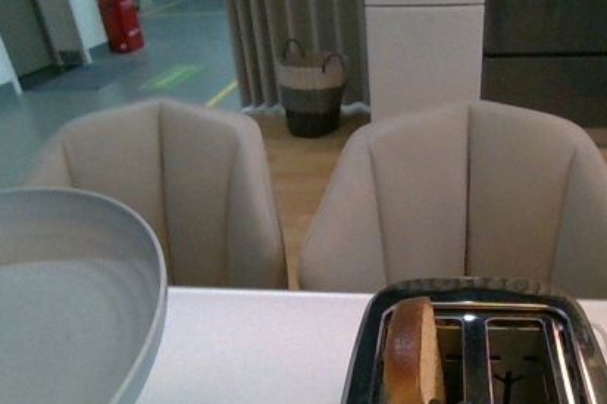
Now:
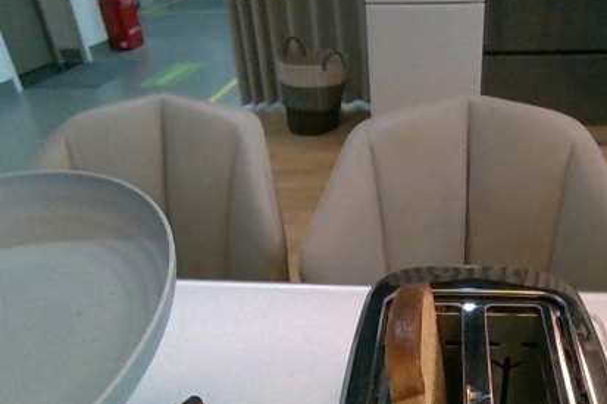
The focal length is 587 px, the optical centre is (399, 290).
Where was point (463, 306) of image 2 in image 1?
[464, 319]
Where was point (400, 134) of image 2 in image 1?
[400, 139]
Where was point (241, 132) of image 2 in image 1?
[239, 137]
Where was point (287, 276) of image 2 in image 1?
[286, 282]
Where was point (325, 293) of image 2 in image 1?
[324, 300]
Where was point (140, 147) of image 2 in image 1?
[137, 152]
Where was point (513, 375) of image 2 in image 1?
[515, 389]
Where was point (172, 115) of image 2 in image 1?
[170, 120]
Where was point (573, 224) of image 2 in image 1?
[575, 229]
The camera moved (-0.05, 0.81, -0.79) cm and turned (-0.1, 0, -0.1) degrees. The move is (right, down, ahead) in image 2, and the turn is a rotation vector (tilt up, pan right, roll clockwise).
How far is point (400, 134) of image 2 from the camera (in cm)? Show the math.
Same point in image 1: (400, 139)
Lens distortion: small
Without the rotation = (400, 139) rotated by (0.1, 0, 0.1) degrees = (400, 138)
Parallax in y = 138 - 134 = 4 px, too small to triangulate
Depth ≈ 86.9 cm
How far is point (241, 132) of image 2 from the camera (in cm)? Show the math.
Same point in image 1: (239, 137)
Lens distortion: small
Without the rotation = (239, 137) rotated by (0.1, 0, 0.1) degrees = (239, 136)
Parallax in y = 136 - 132 = 4 px, too small to triangulate
Depth ≈ 91.1 cm
